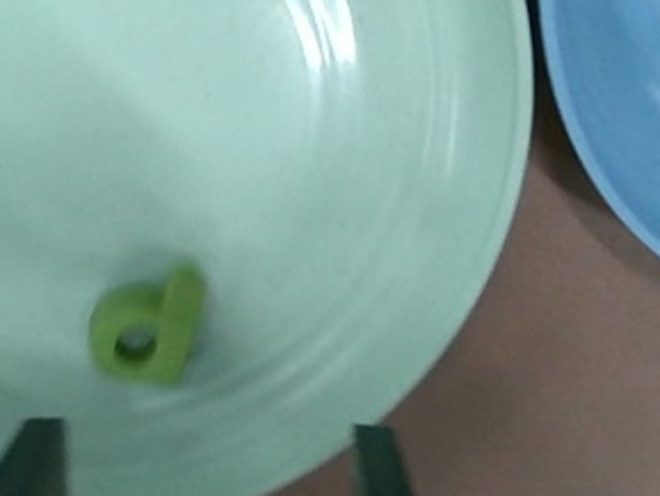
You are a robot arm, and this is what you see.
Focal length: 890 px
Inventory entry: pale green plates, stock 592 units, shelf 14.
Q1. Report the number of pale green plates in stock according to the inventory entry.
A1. 592 units

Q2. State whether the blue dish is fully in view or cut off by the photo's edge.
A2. Cut off by the edge

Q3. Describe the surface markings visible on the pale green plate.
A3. It has faint curved ridges following its rim and bright streaks of reflected light.

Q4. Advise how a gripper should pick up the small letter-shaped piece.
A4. Close the jaws gently on opposite sides of the piece and lift it straight up without scraping the plate.

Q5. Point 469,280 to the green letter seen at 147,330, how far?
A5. 0.080 m

